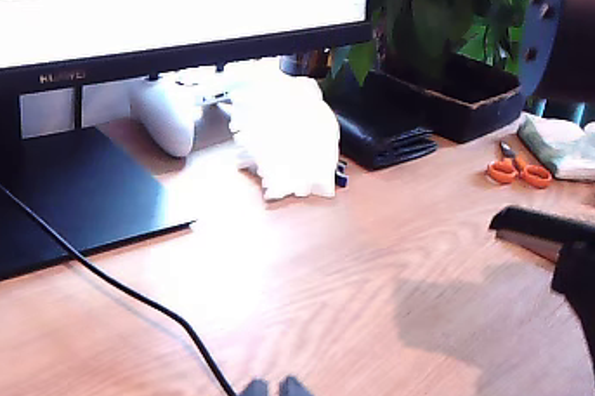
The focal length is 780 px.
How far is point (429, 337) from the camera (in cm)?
50.2
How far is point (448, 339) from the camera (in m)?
0.50
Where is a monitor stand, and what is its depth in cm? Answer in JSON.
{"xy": [73, 176], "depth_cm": 62.7}
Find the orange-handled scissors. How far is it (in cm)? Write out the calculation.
Position in the image: (509, 167)
Endpoints: (499, 161), (541, 188)
Apparent span = √((541 − 499)² + (188 − 161)²) = 50 px
True span ≈ 4.5 cm
Distance from the camera = focal length × true span ÷ apparent span = 780 × 4.5 ÷ 50 = 70.2 cm
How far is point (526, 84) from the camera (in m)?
0.34
